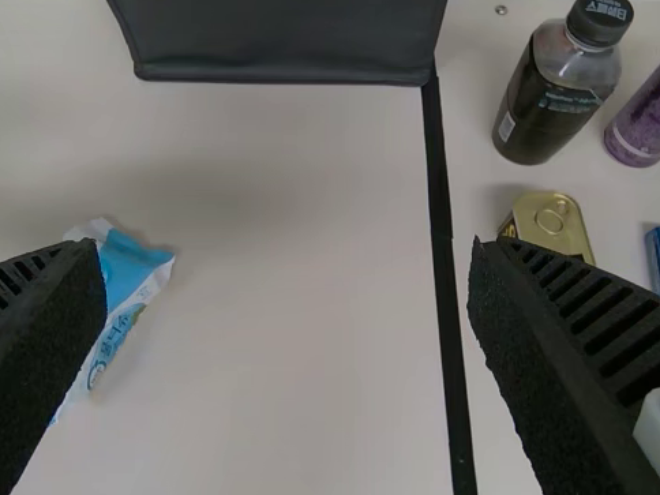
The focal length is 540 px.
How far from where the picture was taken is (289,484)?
399mm

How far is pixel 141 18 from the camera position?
1.511 feet

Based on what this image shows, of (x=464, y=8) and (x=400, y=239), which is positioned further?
(x=464, y=8)

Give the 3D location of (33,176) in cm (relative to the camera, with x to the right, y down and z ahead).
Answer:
(-27.5, -6.6, 48.8)

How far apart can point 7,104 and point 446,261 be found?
1.476 feet

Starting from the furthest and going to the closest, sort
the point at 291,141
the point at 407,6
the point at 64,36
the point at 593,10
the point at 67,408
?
the point at 64,36
the point at 291,141
the point at 407,6
the point at 67,408
the point at 593,10

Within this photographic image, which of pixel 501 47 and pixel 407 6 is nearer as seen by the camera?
pixel 407 6

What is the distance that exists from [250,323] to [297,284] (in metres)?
0.051

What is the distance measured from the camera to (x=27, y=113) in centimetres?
51.3

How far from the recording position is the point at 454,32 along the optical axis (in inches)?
22.16

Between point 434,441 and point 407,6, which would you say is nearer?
point 434,441

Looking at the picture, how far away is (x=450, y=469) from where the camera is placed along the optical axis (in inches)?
15.98

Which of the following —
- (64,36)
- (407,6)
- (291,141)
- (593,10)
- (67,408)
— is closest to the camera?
(593,10)

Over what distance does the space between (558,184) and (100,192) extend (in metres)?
0.422

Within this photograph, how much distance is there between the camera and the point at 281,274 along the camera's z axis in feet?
1.503

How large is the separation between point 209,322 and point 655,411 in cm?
40.5

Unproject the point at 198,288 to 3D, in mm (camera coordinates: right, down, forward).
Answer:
(-111, 34, 452)

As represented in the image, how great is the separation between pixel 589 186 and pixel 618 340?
1.537ft

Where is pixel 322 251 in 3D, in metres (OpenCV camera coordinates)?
(-0.007, 0.003, 0.467)

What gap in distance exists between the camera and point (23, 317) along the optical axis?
8.4cm

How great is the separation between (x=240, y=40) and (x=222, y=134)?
8.9 centimetres

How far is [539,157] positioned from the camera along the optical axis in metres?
0.483

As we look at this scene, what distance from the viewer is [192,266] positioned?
1.505ft
